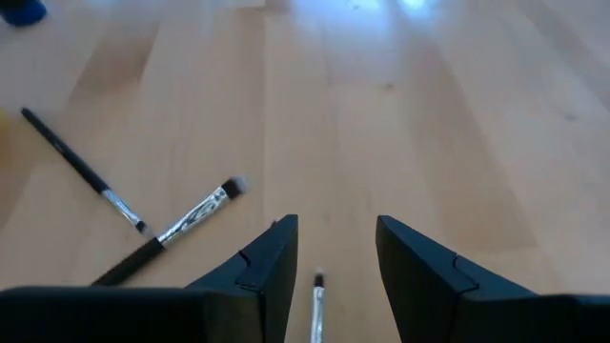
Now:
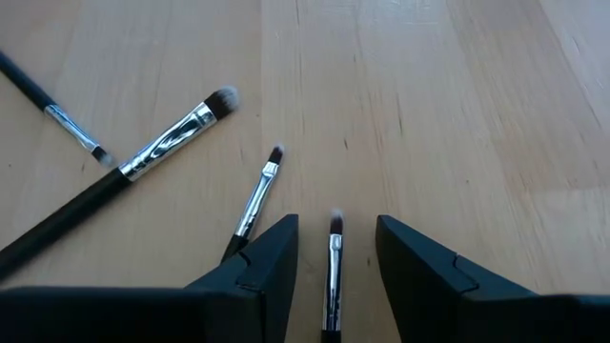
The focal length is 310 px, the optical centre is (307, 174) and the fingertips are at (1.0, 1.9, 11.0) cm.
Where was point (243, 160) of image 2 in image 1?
[248, 232]
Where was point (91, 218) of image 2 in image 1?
[135, 275]
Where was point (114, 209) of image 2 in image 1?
[151, 269]
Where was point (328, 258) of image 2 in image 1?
[312, 306]
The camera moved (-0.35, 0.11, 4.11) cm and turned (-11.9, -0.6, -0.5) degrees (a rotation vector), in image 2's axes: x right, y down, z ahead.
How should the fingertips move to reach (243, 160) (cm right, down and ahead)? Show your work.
In image 1: (248, 232)
Lens distortion: small
Corrected for the turn = (248, 232) rotated by (11.9, 0.6, 0.5) degrees = (252, 166)
Disparity in x = 252 − 243 = 9 px, too small to triangulate
Estimated depth ≈ 11.3 cm
Right of the camera = (x − centre x) × depth / focal length = (243 − 307) × 11.3 / 310 = -2.3 cm
Down from the camera = (y − centre y) × depth / focal length = (160 − 174) × 11.3 / 310 = -0.5 cm
From the fingertips = (right, down, depth) − fingertips = (-2.3, -0.5, 11.3) − (1.0, 1.9, 11.0) = (-3.3, -2.4, 0.3) cm
Would the fingertips close on that exact spot? no
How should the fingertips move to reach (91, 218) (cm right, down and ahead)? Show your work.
In image 1: (135, 275)
Lens distortion: small
Corrected for the turn = (135, 275) rotated by (11.9, 0.6, 0.5) degrees = (146, 206)
Disparity in x = 146 − 91 = 55 px
Pixels from centre = 146 − 307 = -161 px
Depth = (focal length × move right − pixels from centre × move ahead) / disparity = (310 × (-0.35) − (-161) × 4.11) / 55 = (-108.5 − (-661.71)) / 55 = 553.21 / 55 = 10.1 cm
Right of the camera = (x − centre x) × depth / focal length = (91 − 307) × 10.1 / 310 = -7.0 cm
Down from the camera = (y − centre y) × depth / focal length = (218 − 174) × 10.1 / 310 = 1.4 cm
From the fingertips = (right, down, depth) − fingertips = (-7.0, 1.4, 10.1) − (1.0, 1.9, 11.0) = (-8.0, -0.5, -0.9) cm
Would the fingertips close on that exact spot? no
